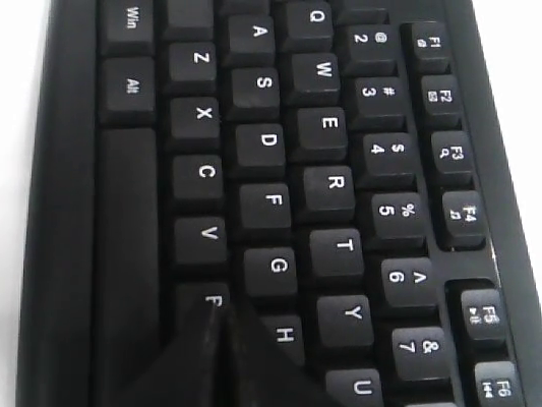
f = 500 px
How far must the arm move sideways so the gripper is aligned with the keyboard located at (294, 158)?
Right by 2.3 cm
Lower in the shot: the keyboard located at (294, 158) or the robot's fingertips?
The robot's fingertips
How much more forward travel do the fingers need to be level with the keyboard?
4.7 cm
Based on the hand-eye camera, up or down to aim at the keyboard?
Up
